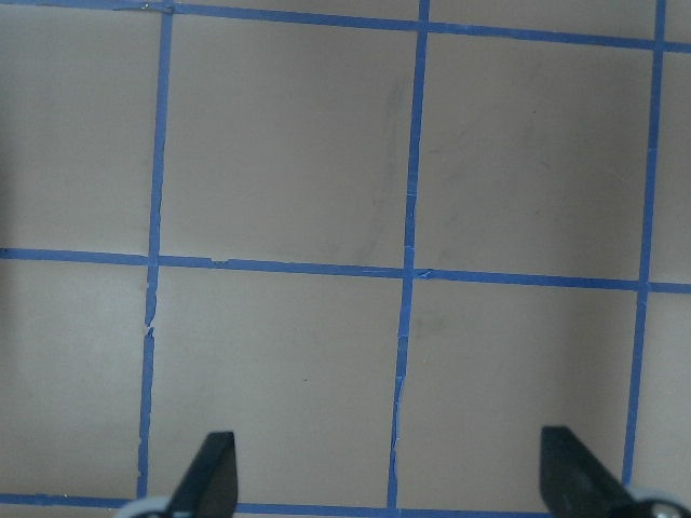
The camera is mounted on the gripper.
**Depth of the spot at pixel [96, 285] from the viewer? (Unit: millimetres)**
I'd say 471 millimetres.

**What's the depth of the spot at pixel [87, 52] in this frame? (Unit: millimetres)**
Approximately 463 millimetres.

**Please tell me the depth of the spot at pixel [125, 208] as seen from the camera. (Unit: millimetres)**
470 millimetres or so.

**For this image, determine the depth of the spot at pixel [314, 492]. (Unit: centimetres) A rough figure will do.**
Depth: 49 centimetres.

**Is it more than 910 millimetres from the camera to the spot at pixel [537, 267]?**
no

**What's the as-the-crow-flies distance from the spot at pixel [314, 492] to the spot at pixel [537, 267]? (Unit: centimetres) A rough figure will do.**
My estimate is 31 centimetres.

